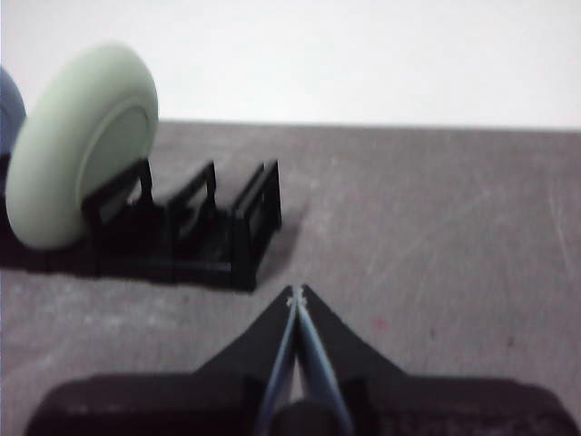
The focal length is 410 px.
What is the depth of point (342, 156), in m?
0.626
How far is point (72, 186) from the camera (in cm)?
32.1
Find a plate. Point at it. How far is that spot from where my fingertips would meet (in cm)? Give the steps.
Where the fingertips would meet: at (297, 295), depth ≈ 13.4 cm
Plate: at (92, 124), depth ≈ 31.0 cm
Forward = object depth - fingertip depth = 31.0 - 13.4 = 17.6 cm
Right of the fingertips ≈ -15.5 cm
Down from the fingertips ≈ -9.5 cm
Straight-line distance = √(forward² + right² + down²) = √(17.6² + (-15.5)² + (-9.5)²) = 25.3 cm
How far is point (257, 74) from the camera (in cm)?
77.3
